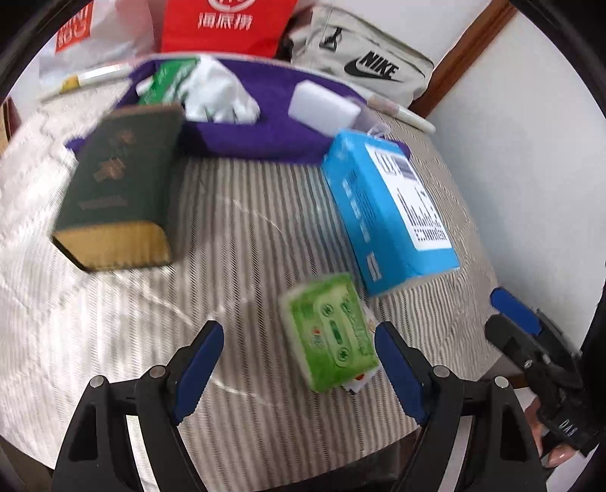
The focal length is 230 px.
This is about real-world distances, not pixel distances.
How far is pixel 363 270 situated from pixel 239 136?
0.544 ft

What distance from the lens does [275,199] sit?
20.8 cm

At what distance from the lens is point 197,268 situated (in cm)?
15.9

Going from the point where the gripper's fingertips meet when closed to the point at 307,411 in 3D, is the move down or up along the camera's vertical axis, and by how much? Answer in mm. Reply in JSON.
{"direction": "down", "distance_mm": 75}

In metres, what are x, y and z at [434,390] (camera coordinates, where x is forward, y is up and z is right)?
(0.064, -0.045, 0.048)

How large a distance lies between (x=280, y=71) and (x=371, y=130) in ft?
0.598

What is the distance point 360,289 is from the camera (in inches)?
7.96

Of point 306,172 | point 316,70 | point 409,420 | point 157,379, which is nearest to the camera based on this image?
point 157,379

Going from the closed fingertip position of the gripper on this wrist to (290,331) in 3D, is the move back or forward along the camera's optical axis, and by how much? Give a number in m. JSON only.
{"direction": "forward", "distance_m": 0.022}

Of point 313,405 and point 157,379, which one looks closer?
point 157,379

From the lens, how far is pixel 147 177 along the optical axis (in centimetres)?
10.4

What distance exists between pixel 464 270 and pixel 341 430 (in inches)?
11.30

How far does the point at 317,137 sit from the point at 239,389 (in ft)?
0.765

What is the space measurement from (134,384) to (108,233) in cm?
8.1

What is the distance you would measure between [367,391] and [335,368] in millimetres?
59

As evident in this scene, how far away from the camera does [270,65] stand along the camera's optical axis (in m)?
0.269

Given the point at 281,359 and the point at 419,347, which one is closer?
the point at 281,359

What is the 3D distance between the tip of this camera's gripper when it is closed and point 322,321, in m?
0.027

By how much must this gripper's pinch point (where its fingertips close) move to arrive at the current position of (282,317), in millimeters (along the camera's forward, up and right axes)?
(38, -5, -12)

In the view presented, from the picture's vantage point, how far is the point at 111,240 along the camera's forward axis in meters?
0.101

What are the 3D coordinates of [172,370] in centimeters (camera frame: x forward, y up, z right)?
(7.1, -4.0, -4.7)

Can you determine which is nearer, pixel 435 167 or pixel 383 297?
pixel 383 297

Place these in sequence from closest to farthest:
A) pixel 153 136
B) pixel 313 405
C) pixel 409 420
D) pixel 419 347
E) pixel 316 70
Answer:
1. pixel 153 136
2. pixel 313 405
3. pixel 409 420
4. pixel 419 347
5. pixel 316 70

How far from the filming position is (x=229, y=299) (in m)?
0.159

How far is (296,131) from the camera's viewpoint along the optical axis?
0.204 meters

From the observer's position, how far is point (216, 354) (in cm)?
10.0

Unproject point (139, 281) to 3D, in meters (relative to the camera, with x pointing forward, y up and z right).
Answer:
(0.138, -0.013, -0.114)
